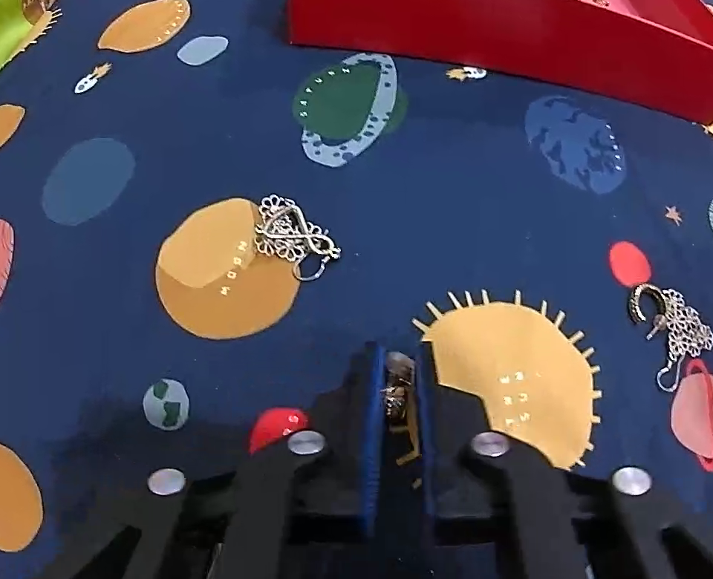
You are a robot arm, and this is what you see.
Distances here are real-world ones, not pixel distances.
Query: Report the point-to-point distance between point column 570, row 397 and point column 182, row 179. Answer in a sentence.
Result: The distance is about 14.9 cm.
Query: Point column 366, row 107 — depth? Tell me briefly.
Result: About 17.2 cm from the camera.
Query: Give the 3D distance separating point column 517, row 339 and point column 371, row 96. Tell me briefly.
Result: 11.2 cm
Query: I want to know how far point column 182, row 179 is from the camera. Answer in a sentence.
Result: It's about 15.1 cm away.
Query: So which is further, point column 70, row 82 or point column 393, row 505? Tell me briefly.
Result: Farther: point column 70, row 82
